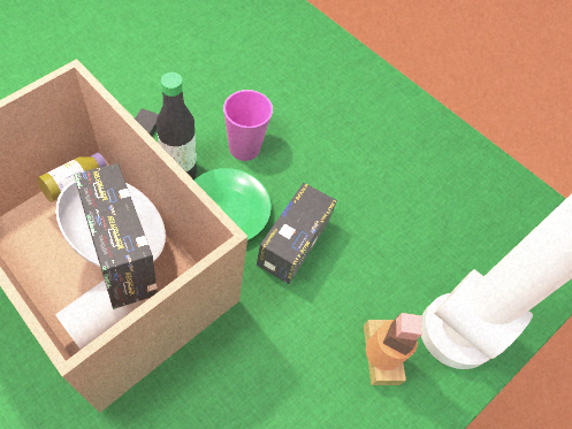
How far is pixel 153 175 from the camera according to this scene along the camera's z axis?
76.3 centimetres

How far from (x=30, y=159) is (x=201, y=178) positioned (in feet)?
0.923

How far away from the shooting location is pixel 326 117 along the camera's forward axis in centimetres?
104.4

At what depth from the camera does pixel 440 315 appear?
0.778 m

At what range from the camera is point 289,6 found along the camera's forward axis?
1.189 meters

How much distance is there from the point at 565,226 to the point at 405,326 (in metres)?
0.212

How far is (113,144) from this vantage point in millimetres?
833

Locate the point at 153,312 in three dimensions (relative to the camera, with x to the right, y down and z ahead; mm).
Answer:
(-151, 112, 604)

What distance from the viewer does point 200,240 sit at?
0.772 m

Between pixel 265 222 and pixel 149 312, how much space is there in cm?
33.5

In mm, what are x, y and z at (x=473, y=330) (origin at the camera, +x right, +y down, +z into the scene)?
(243, 153, 749)

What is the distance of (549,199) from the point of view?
1.007 meters

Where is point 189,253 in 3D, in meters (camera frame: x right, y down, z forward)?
(-0.157, 0.063, 0.863)

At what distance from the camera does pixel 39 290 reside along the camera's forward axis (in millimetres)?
804

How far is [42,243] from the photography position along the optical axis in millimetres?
842

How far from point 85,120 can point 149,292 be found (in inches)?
13.67
